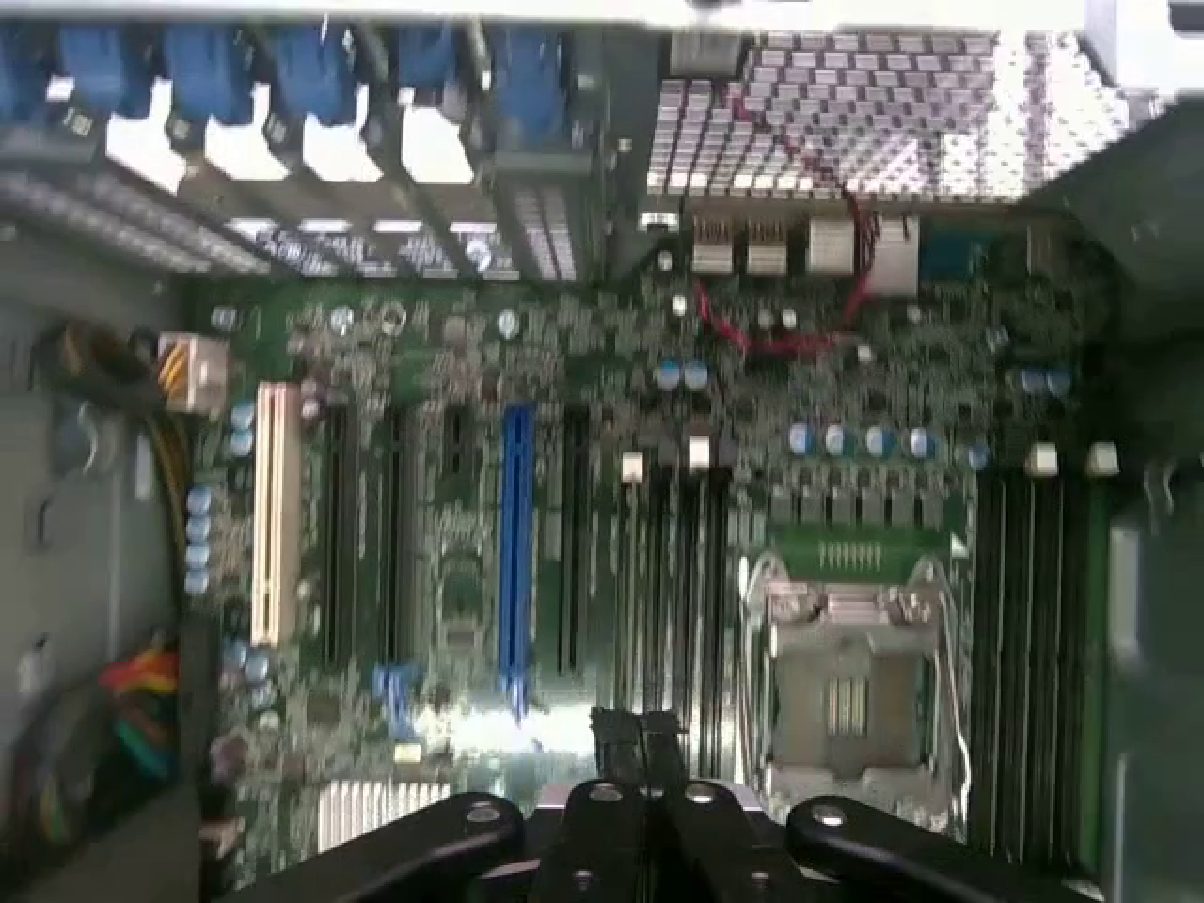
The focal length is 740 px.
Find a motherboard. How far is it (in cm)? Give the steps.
Location: (491, 512)
Endpoints: (188, 576), (976, 521)
Apparent size = √((976 − 188)² + (576 − 521)²) = 790 px
True size ≈ 27.3 cm
Depth = focal length × true size ÷ apparent size = 740 × 27.3 ÷ 790 = 25.6 cm
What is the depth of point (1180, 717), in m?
0.228
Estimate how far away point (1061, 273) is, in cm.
25.8
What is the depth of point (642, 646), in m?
0.257
